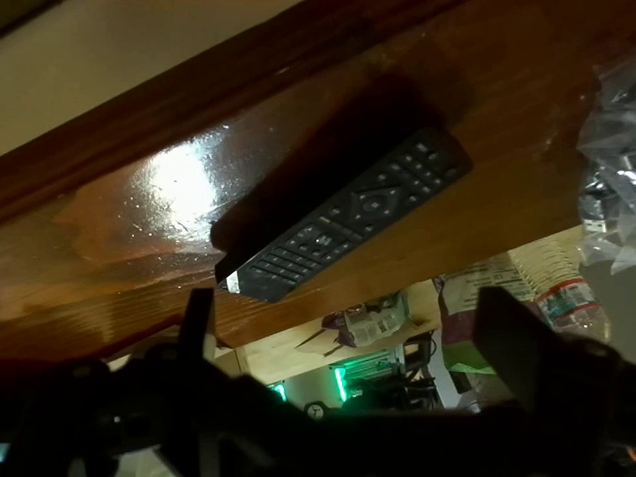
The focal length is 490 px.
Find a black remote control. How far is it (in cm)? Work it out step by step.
Position in the image: (340, 218)
Edges: (230, 291), (456, 142)
Apparent span = √((456 − 230)² + (291 − 142)²) = 271 px
Real span ≈ 15.9 cm
Depth = focal length × real span / apparent span = 490 × 15.9 / 271 = 28.7 cm
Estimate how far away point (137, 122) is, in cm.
24.3
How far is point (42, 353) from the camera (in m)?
0.388
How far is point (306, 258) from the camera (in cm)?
30.0
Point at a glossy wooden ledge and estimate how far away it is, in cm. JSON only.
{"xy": [108, 252], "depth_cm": 30.0}
